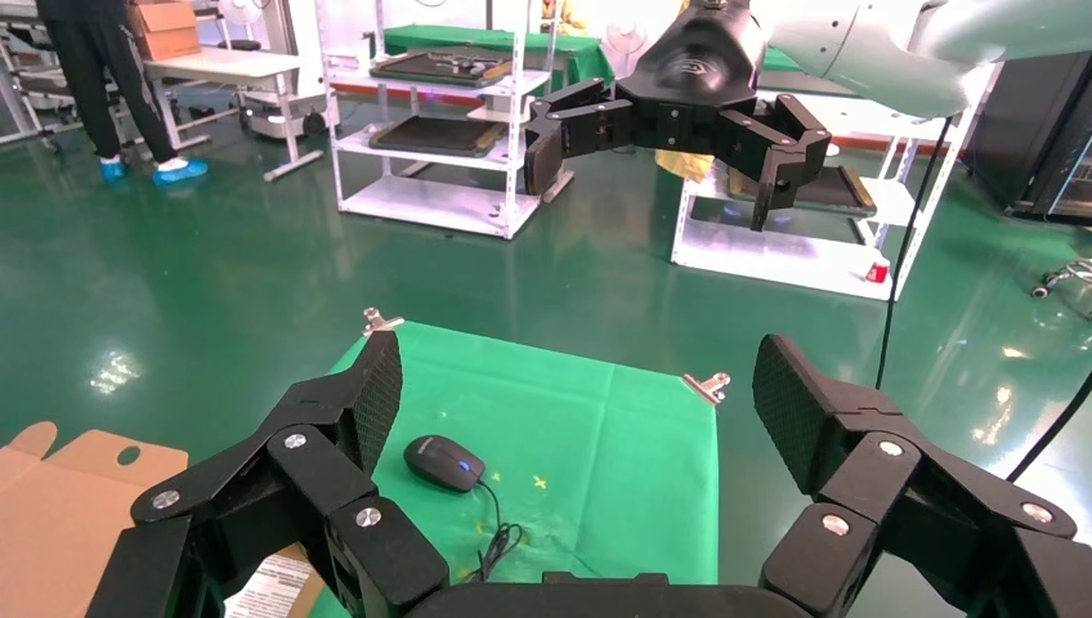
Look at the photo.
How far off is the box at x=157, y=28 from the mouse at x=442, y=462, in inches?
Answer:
119.7 in
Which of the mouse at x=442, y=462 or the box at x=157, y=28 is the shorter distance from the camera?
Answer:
the mouse
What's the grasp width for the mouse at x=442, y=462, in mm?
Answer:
53 mm
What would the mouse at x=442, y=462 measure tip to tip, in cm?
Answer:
9.4 cm
